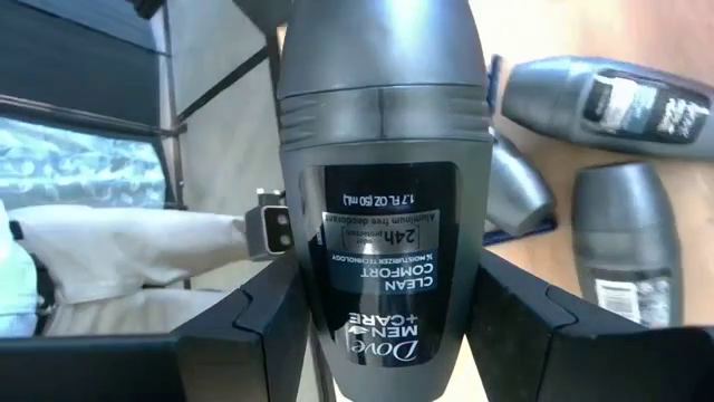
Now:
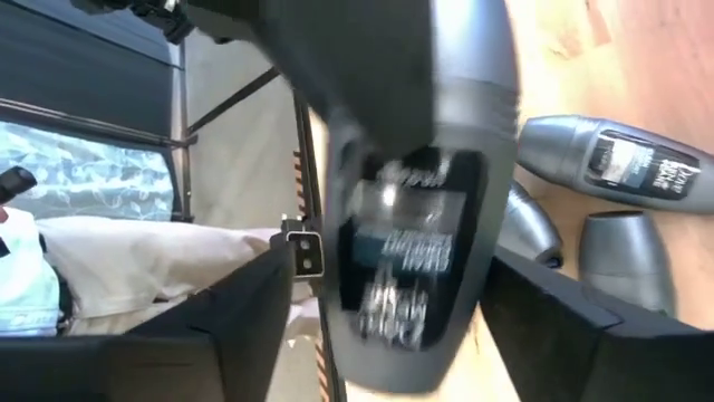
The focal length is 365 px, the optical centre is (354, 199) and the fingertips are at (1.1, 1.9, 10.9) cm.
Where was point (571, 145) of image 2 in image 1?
[564, 90]
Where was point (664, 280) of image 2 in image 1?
[668, 235]
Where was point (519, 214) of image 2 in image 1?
[507, 172]
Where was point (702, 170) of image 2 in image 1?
[711, 110]
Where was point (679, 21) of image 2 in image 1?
out of view
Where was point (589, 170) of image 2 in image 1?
[585, 117]
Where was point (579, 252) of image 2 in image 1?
[574, 210]
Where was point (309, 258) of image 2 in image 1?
[287, 234]
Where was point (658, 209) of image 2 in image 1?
[663, 157]
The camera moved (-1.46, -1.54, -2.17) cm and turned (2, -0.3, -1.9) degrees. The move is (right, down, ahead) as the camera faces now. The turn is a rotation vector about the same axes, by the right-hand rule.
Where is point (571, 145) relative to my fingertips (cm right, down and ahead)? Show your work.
In image 1: (564, 90)
Lens distortion: small
With the camera's turn undone = (564, 90) rotated by (-2, 0.3, 1.9) degrees = (568, 110)
Parallax in y = 110 - 145 = -35 px
Pixels from centre = 110 - 199 = -89 px
Depth = (focal length * move down - pixels from centre * move ahead) / parallax = (365 * (-1.54) - (-89) * (-2.17)) / (-35) = (-562.1 - 193.13) / (-35) = -755.23 / (-35) = 21.6 cm
Right of the camera ~ 13.0 cm
Down from the camera ~ -3.2 cm
From the fingertips = (right, down, depth) - fingertips = (13.0, -3.2, 21.6) - (1.1, 1.9, 10.9) = (11.9, -5.1, 10.7) cm
Between the fingers? no
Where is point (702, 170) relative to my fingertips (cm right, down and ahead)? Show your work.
In image 1: (711, 110)
Lens distortion: small
With the camera's turn undone = (711, 110) rotated by (-2, 0.3, 1.9) degrees = (715, 135)
Parallax in y = 135 - 170 = -35 px
Pixels from centre = 135 - 199 = -64 px
Depth = (focal length * move down - pixels from centre * move ahead) / parallax = (365 * (-1.54) - (-64) * (-2.17)) / (-35) = (-562.1 - 138.88) / (-35) = -700.98 / (-35) = 20.0 cm
Right of the camera ~ 19.3 cm
Down from the camera ~ -1.6 cm
From the fingertips = (right, down, depth) - fingertips = (19.3, -1.6, 20.0) - (1.1, 1.9, 10.9) = (18.2, -3.5, 9.1) cm
Between the fingers? no
